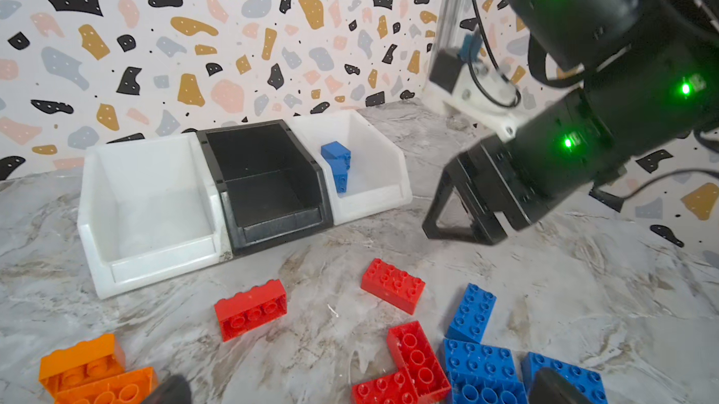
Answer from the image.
L/R of the blue lego @ [480, 360] w.r.t. gripper:
right
forward distance from the gripper tips along the gripper's axis to the blue brick @ [469, 322]:
19.7cm
the blue lego @ [480, 360] camera distance:
31.7cm
depth to the red lego @ [255, 307]:
32.2cm
the blue brick @ [469, 322] horizontal side vs hand:
right
the red lego @ [255, 307] lateral offset from jaws:
9.5cm left
